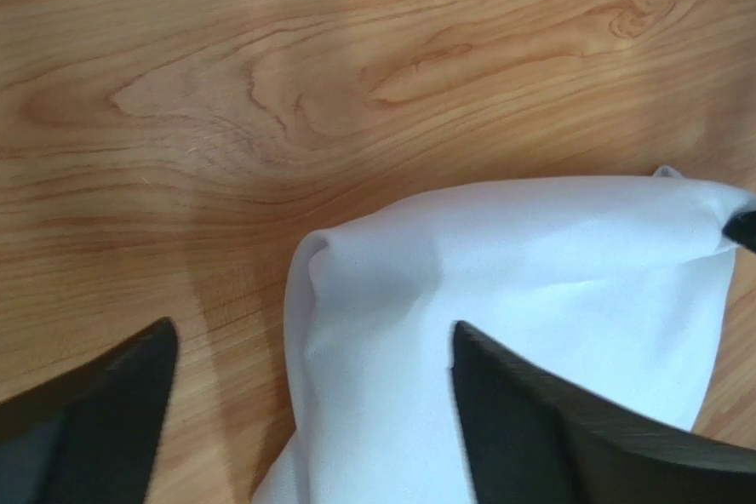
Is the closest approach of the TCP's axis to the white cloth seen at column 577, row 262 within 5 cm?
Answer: Nope.
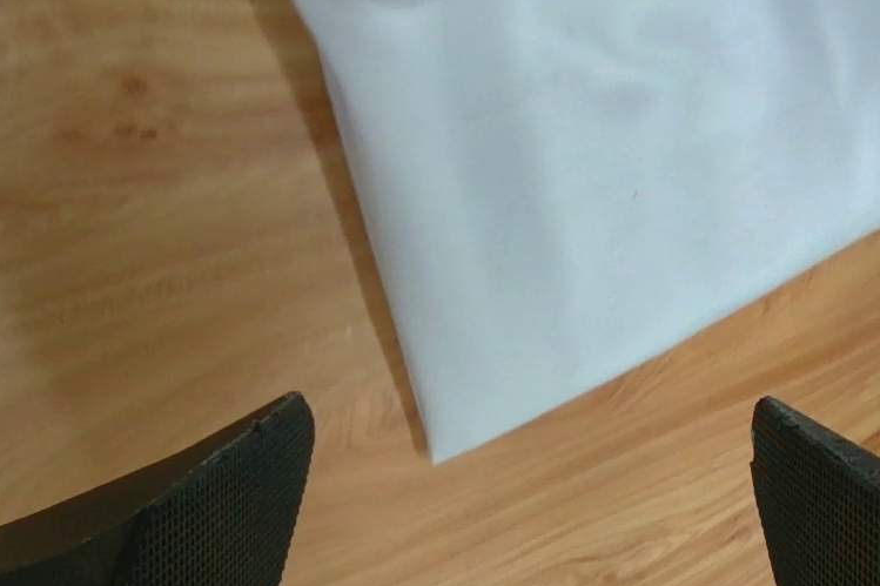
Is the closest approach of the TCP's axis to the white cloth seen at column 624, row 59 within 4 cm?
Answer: Yep.
